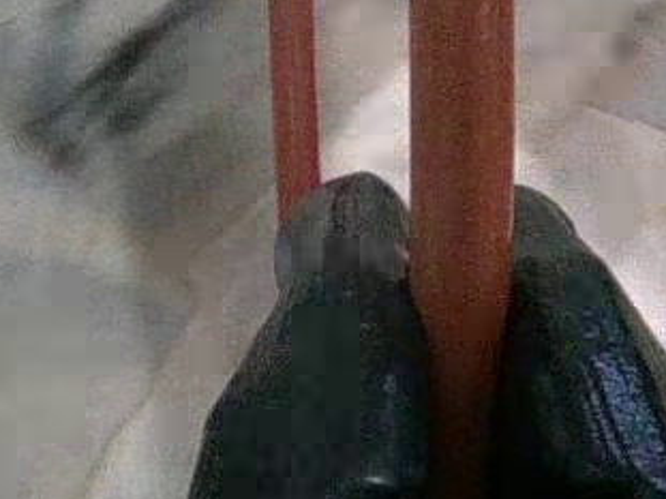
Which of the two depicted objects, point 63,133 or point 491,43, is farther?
point 63,133

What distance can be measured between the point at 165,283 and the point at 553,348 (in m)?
0.612

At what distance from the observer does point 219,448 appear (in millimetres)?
63

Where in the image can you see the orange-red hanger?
(463,11)

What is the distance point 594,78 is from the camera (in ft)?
2.513

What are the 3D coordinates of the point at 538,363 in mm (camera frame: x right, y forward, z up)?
(15, 65, -8)

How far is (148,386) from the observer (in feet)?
2.176

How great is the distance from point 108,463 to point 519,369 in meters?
0.637

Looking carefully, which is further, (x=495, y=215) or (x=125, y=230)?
(x=125, y=230)

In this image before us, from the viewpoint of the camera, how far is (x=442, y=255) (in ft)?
0.222

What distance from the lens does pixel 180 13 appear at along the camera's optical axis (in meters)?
0.649

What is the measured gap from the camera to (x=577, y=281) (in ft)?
0.226

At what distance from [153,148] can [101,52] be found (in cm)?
7.9

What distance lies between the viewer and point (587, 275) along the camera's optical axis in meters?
0.070

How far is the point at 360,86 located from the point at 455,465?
2.086ft

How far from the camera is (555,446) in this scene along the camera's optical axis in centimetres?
6.1

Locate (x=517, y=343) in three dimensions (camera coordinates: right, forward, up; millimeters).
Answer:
(14, 68, -7)

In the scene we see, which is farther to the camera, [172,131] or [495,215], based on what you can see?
[172,131]
